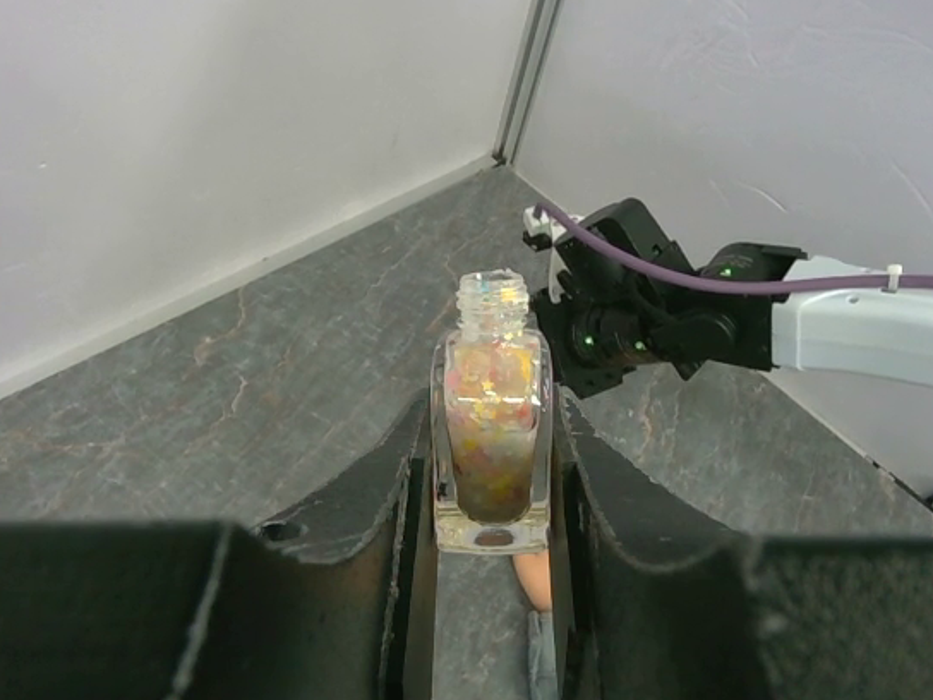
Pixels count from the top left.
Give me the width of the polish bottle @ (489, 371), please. 2.0 cm
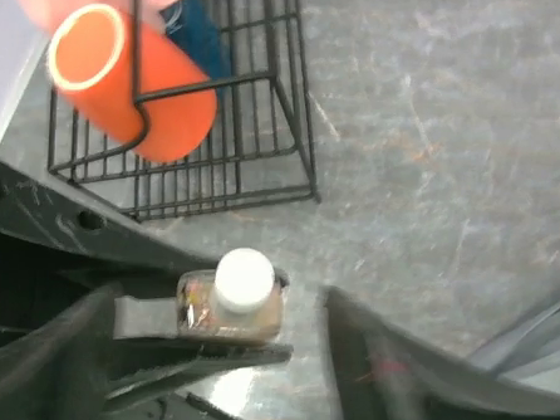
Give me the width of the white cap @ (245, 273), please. 1.7 cm
